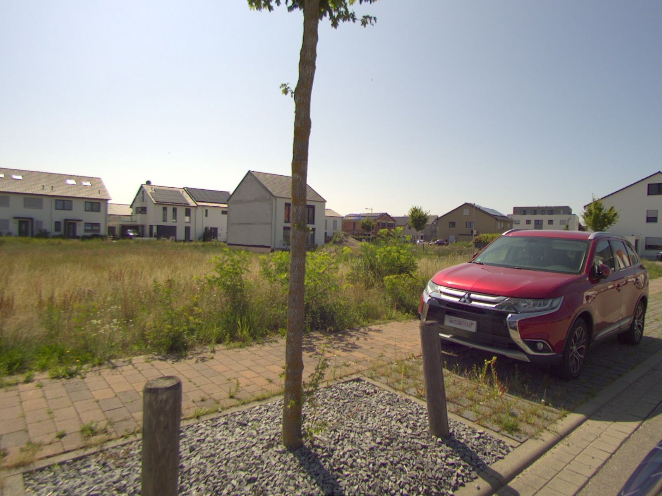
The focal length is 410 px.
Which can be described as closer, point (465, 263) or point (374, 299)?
point (465, 263)

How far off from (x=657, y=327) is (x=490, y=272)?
5033mm

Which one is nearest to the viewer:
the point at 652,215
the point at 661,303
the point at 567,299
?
the point at 567,299

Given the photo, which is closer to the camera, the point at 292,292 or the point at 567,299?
the point at 567,299

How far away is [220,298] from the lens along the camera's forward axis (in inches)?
241

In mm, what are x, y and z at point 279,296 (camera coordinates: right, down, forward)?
(-833, 762, 6728)

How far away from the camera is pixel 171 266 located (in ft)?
71.5

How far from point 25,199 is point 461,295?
64088 millimetres

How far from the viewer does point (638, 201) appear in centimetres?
4427

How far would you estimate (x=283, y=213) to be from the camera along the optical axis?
49668 mm

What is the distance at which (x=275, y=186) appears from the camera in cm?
5146

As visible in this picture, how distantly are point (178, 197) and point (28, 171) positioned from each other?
19905 millimetres

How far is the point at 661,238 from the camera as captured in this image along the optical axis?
4286cm

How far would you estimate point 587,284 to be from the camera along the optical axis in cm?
465

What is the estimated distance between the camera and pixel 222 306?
19.6 ft

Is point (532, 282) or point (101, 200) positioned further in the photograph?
point (101, 200)

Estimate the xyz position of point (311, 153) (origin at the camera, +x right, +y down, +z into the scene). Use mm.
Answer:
(-126, -585, 2628)

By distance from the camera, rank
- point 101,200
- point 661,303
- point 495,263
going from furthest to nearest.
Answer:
point 101,200 → point 661,303 → point 495,263

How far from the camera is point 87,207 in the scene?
192ft

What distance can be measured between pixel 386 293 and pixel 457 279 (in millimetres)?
3389

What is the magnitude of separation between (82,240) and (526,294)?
52.4m

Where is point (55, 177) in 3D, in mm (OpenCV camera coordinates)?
(-39662, -9829, 59752)

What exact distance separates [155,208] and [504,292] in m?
66.5
